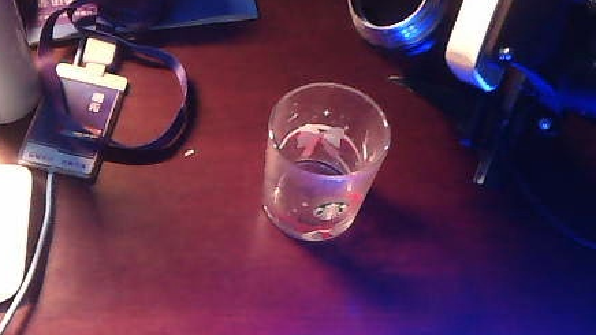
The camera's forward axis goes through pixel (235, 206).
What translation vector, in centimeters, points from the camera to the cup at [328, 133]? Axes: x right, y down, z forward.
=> 6.6, -5.2, 43.9
